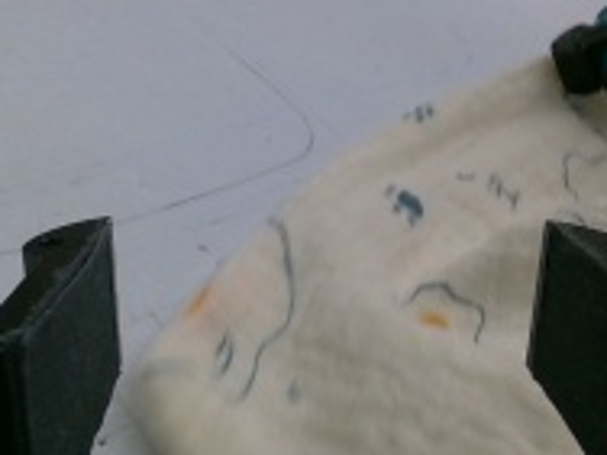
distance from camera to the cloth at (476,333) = 0.19 m
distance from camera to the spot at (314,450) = 0.15 m
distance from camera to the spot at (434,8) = 0.39 m
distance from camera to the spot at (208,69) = 0.27 m
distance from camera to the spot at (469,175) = 0.26 m
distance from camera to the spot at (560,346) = 0.09 m
